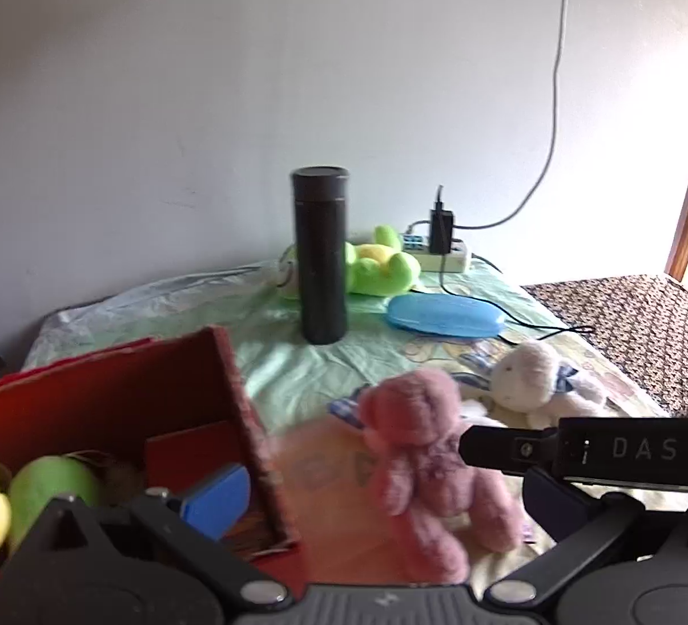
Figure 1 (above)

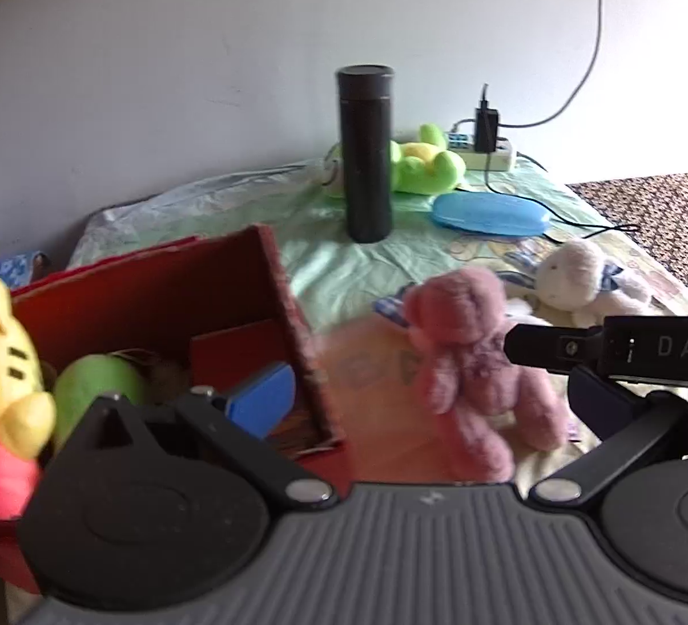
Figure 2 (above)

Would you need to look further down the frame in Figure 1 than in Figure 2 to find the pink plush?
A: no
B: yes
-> B
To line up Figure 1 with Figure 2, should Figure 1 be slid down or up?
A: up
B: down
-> A
